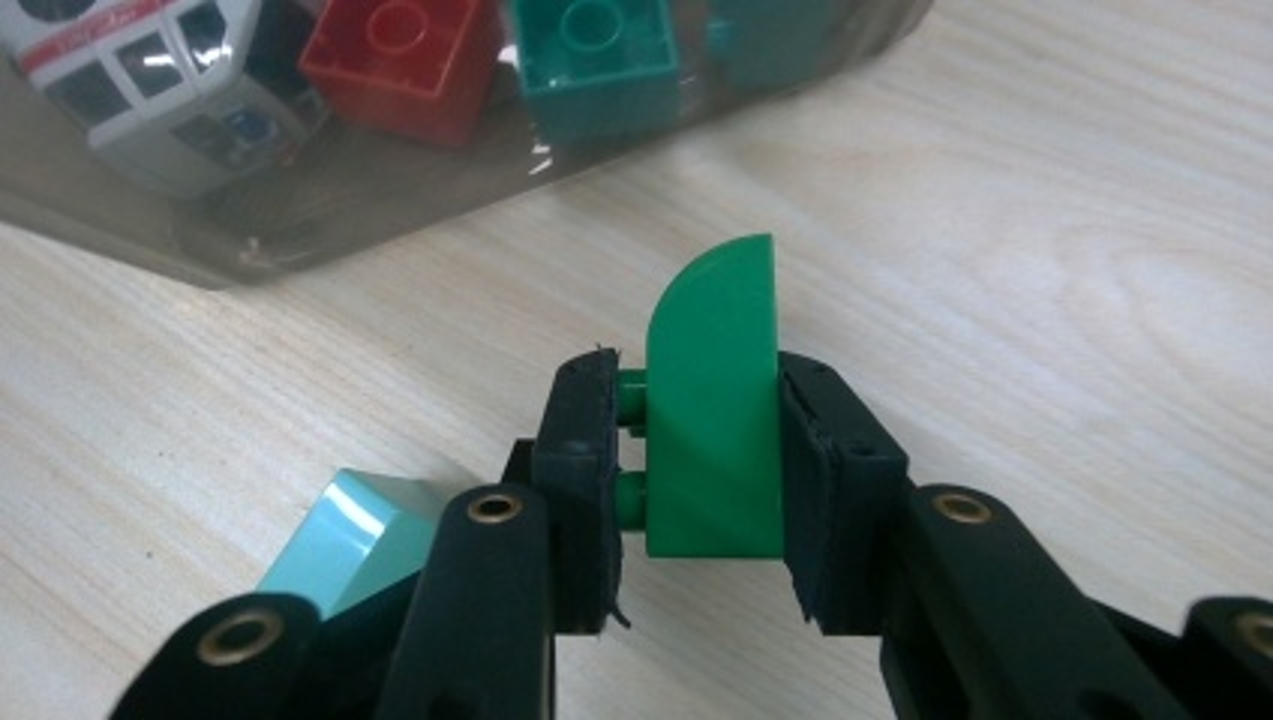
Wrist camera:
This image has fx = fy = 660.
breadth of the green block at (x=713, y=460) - 2 cm
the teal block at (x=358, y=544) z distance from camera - 11 cm
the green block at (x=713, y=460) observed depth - 9 cm
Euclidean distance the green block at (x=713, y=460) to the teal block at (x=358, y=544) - 6 cm
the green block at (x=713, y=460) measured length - 4 cm
